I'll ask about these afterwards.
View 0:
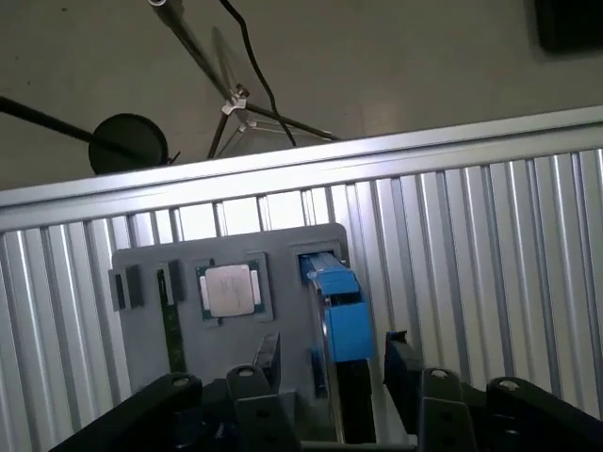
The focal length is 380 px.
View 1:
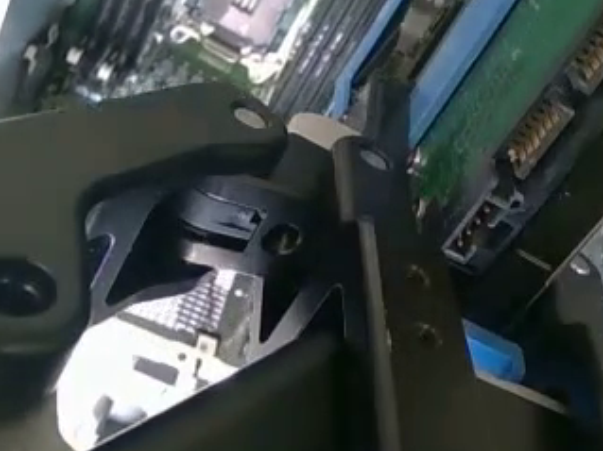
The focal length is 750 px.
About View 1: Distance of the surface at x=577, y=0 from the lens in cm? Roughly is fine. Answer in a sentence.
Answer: It's 10 centimeters away.
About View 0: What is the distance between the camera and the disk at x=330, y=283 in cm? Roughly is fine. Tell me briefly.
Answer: Roughly 19 centimeters from the viewpoint.
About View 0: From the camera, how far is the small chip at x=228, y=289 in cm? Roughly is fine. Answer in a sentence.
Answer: I'd estimate 31 centimeters.
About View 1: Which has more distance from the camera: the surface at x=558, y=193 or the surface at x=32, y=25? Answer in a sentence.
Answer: It's the surface at x=32, y=25.
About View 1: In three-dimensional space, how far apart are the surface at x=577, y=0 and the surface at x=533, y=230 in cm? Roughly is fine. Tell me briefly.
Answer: 4 centimeters
